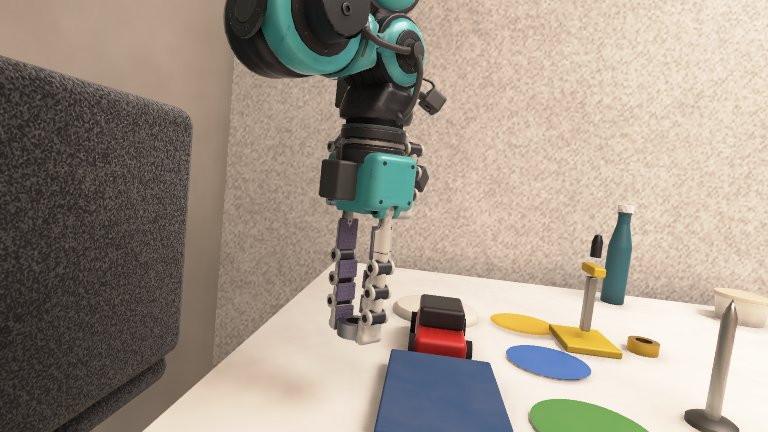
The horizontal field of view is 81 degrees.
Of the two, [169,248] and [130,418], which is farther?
[130,418]

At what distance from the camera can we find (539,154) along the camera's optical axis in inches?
46.06

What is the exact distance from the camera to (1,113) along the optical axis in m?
0.535

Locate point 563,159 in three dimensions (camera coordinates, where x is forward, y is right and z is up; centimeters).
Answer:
(116.5, 46.6, 14.7)

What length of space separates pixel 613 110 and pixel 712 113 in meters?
0.238

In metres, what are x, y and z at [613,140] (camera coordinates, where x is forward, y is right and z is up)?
(1.150, 0.588, 0.193)

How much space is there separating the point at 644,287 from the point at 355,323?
1005mm

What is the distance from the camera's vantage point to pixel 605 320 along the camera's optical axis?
0.855 meters

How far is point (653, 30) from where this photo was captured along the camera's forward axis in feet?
3.674

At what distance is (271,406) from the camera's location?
1.407 feet

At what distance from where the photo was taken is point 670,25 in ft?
3.659

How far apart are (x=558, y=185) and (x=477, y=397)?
2.800 ft

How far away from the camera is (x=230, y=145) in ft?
4.093

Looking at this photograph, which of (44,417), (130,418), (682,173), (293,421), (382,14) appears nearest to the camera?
(293,421)

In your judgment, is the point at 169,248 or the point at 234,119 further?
the point at 234,119

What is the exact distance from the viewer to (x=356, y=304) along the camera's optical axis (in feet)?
2.591

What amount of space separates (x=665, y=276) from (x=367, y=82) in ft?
3.583

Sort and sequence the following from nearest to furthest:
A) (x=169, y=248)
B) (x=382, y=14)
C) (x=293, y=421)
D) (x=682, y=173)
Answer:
(x=293, y=421)
(x=382, y=14)
(x=169, y=248)
(x=682, y=173)

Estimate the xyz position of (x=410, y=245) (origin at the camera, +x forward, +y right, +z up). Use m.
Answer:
(1.221, 0.072, -0.080)

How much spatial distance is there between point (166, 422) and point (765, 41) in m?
1.458

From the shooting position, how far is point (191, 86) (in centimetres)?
140.9

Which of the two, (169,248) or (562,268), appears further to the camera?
(562,268)

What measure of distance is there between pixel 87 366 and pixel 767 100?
1567mm
